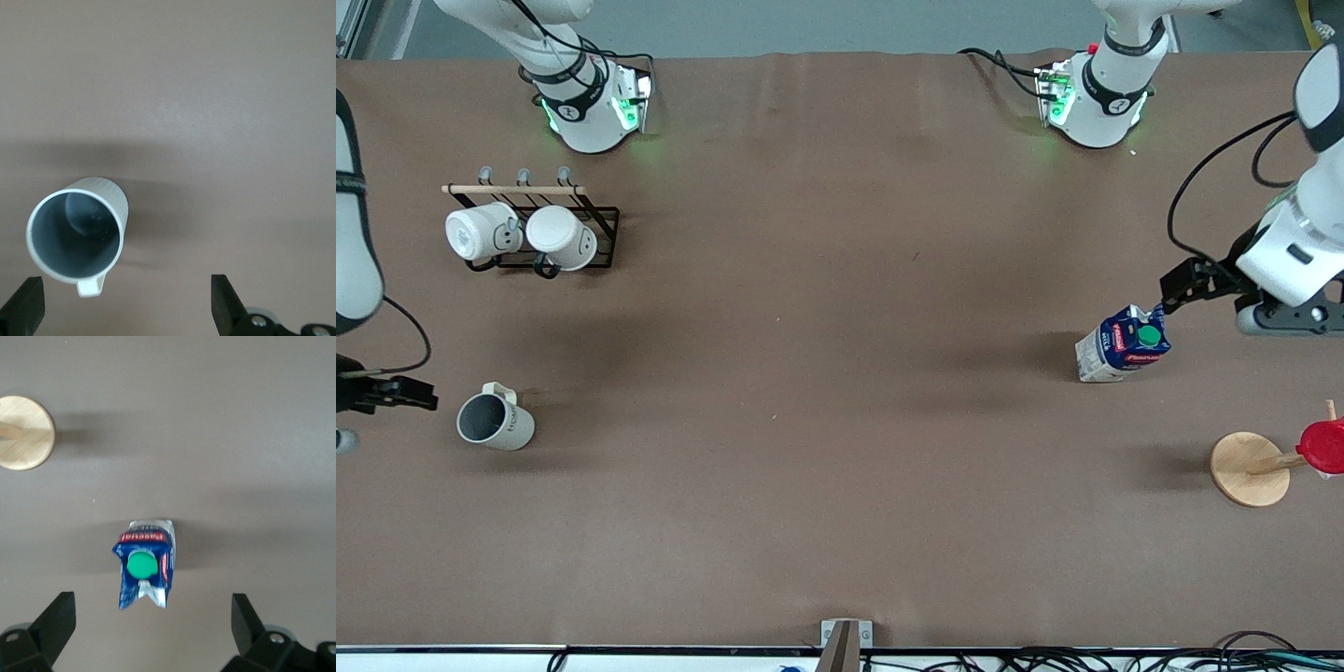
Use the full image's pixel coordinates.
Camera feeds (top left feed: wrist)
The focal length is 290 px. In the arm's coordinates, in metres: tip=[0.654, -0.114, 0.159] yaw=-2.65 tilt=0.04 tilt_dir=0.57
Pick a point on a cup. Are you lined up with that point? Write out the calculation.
Cup: pixel (79, 235)
Spot straight below the gripper: (140, 212)
Error right in the image ≈ -0.071 m
Error up in the image ≈ -0.026 m
Image right, in the arm's axes = (cos(yaw), sin(yaw)) = (cos(-2.65), sin(-2.65)) = (-0.882, -0.472)
Image up, in the arm's axes = (-sin(yaw), cos(yaw)) = (0.472, -0.882)
Move = error right × image right + error up × image up = -0.071 × (-0.882, -0.472) + (-0.026) × (0.472, -0.882) = (0.050, 0.056) m
Target = tip + move = (0.654, -0.114) + (0.050, 0.056) = (0.704, -0.058) m
Distance to move = √(0.050² + 0.056²) = 0.075 m
Lined up (within 0.02 m)? 0.075 ≥ 0.02, so no
